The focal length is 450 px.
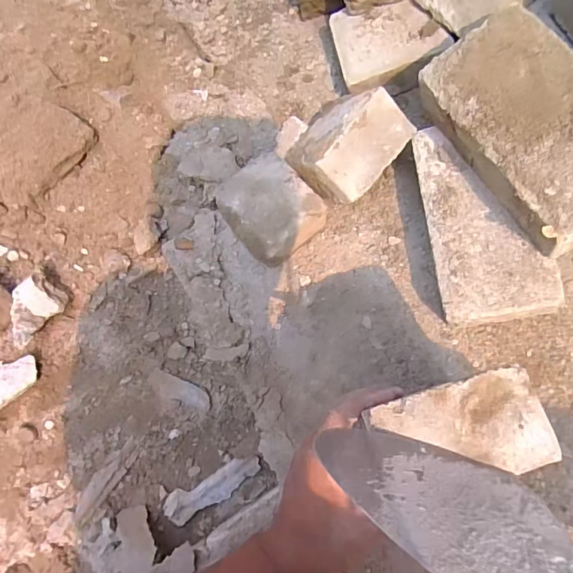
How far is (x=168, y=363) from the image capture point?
1.921 feet

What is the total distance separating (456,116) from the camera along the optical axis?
0.411 m

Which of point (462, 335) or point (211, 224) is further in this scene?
point (211, 224)

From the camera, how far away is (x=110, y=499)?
532 mm

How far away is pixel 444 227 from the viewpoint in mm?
454

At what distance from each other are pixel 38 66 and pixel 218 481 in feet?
2.073

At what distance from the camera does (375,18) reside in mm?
521

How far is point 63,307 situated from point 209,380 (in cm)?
21.5

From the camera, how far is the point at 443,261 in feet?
1.478

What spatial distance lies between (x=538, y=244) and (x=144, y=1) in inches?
25.39

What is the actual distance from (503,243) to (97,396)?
507 millimetres

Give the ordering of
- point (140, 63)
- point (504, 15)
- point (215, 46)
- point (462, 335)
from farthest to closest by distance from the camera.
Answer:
1. point (140, 63)
2. point (215, 46)
3. point (462, 335)
4. point (504, 15)

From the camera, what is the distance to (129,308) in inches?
24.11

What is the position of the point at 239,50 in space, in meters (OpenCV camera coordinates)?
(-0.065, -0.326, 0.622)

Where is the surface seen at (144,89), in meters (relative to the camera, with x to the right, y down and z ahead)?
(-0.219, -0.303, 0.692)

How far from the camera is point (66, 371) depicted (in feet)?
1.923

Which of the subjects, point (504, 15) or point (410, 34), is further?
point (410, 34)

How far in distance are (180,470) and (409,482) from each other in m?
0.374

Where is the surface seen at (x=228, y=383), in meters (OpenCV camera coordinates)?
(-0.074, 0.122, 0.571)

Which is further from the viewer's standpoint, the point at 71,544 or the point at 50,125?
the point at 50,125

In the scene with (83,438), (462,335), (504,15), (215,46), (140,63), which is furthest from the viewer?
(140,63)

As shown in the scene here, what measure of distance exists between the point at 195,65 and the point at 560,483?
684 mm

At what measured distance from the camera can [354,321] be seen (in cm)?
51.8
